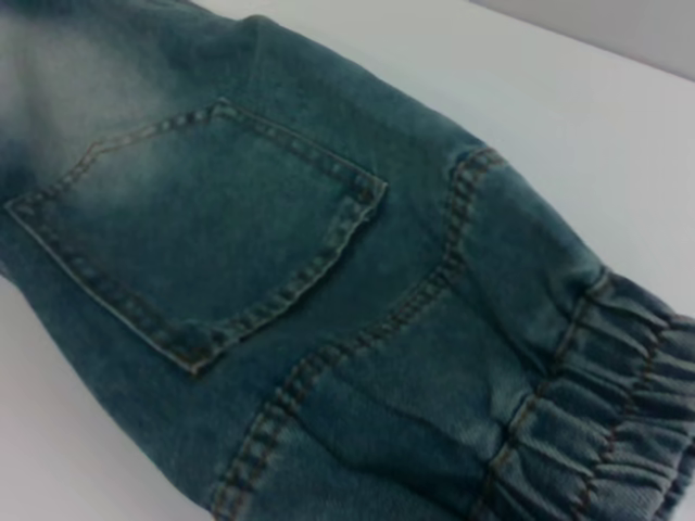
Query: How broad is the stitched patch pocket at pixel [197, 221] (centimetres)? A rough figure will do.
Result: 11 cm.
